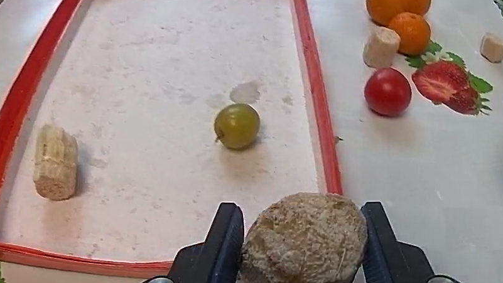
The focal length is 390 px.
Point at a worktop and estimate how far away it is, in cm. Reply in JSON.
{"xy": [444, 204], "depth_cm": 22.0}
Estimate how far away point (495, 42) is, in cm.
31.2
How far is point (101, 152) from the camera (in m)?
0.216
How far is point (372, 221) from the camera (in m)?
0.107
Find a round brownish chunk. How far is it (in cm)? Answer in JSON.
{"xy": [303, 251], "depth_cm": 9.5}
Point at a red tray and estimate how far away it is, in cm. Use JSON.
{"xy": [313, 54], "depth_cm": 26.0}
